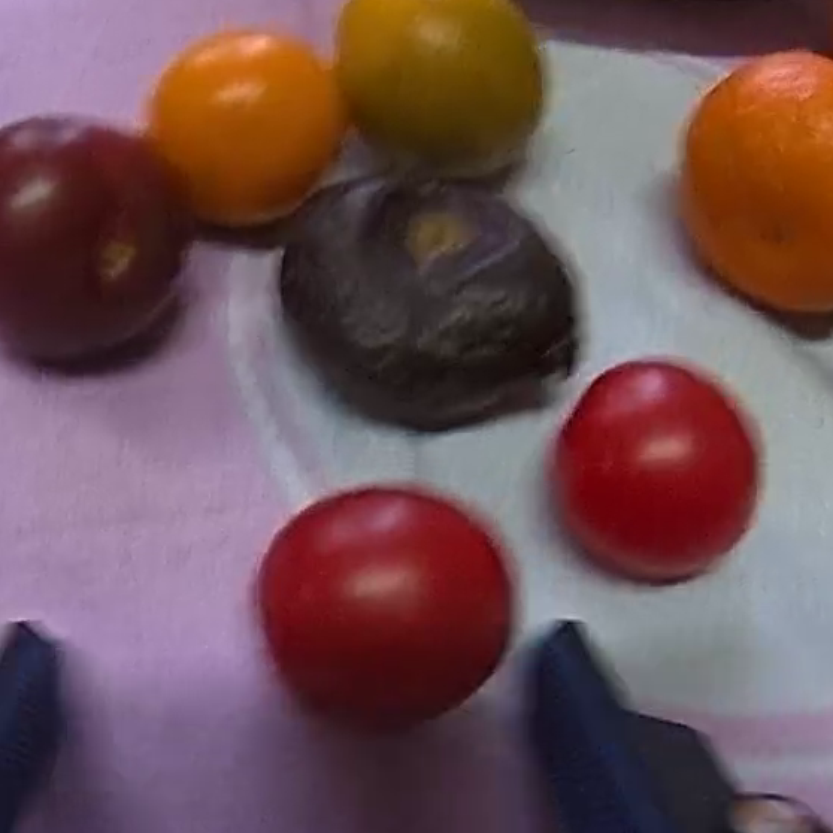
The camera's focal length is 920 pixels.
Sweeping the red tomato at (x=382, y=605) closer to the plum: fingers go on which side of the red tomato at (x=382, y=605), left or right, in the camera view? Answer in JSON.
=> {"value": "right"}
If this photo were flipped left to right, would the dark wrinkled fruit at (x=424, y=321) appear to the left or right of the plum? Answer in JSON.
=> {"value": "left"}
